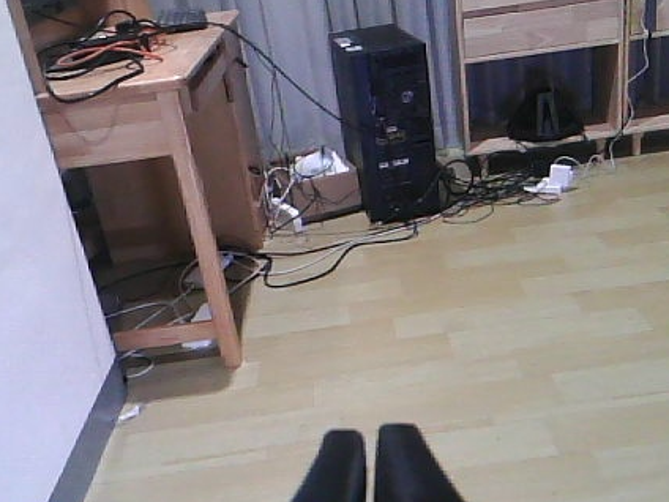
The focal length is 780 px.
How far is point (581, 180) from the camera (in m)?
2.863
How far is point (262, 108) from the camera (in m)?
3.158
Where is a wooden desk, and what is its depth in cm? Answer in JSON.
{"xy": [136, 90], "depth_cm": 167.9}
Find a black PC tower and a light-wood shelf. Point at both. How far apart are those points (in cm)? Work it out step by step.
Black PC tower: at (388, 120), depth ≈ 256.8 cm
Light-wood shelf: at (617, 33), depth ≈ 278.7 cm
Offset in the image plane ≈ 88.9 cm
Depth offset = 278.7 - 256.8 = 21.9 cm
Total distance = sqrt(offset in the image plane^2 + depth offset^2) = sqrt(88.9^2 + 21.9^2) = 91.6 cm
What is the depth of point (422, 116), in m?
2.585
